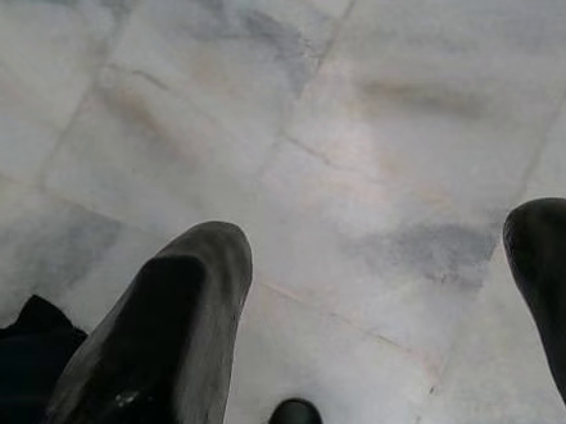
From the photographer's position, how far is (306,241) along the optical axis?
68.8 centimetres

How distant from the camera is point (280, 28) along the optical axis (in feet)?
2.522

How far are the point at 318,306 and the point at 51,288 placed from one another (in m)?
0.357

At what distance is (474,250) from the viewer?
2.208 ft

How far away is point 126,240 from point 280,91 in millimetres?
298

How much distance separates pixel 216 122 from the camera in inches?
29.10

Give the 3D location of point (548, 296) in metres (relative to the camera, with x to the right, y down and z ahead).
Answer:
(0.044, 0.014, 0.083)

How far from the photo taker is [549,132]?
2.356 ft

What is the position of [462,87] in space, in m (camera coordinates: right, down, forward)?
(0.256, -0.177, 0.737)

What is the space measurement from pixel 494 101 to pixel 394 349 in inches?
14.82

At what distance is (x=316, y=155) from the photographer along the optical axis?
2.358 ft

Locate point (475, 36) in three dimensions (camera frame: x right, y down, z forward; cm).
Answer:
(28.1, -25.6, 75.7)

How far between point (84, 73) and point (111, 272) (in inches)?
11.74

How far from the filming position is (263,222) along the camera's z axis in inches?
27.53

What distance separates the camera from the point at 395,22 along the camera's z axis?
2.510ft

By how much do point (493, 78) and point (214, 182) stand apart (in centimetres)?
42.3

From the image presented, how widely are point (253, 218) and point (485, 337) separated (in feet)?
1.113

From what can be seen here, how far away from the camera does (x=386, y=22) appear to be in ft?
2.511
